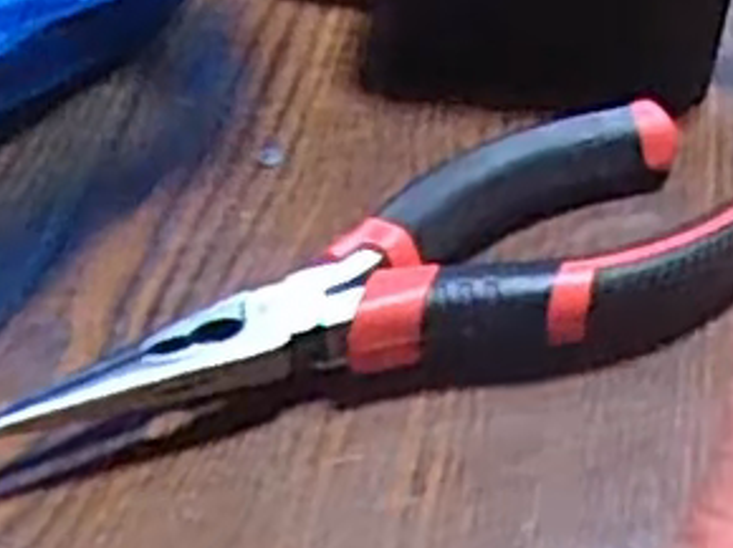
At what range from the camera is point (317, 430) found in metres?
0.278

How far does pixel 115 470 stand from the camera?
0.271 metres

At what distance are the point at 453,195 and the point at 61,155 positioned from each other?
9.2 centimetres

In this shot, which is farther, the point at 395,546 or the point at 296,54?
the point at 296,54

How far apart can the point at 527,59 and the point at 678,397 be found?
0.169 m

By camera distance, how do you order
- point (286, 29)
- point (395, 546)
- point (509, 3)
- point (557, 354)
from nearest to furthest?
point (395, 546), point (557, 354), point (286, 29), point (509, 3)

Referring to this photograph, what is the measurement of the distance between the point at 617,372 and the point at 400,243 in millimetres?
48

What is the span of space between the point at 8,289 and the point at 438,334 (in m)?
0.092

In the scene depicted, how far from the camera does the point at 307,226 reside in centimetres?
32.4

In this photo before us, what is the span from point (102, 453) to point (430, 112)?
4.77 inches

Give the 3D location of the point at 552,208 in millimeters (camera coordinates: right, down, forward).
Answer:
(39, -14, 321)

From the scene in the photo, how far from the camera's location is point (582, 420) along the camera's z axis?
28.1 centimetres

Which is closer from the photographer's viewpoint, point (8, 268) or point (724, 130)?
point (8, 268)

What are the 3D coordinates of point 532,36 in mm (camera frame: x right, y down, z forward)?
(46, -67, 424)

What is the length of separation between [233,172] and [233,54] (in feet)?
0.149

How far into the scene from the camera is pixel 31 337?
0.966 ft

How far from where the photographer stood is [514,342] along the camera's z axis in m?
0.285

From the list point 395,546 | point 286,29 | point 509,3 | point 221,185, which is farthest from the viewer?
point 509,3

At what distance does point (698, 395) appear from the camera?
28.5 centimetres

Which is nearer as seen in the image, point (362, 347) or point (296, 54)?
point (362, 347)

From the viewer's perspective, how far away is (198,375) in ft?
0.882

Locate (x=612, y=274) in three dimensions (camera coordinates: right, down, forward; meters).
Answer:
(0.046, 0.000, 0.286)

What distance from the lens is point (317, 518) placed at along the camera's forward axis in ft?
0.866
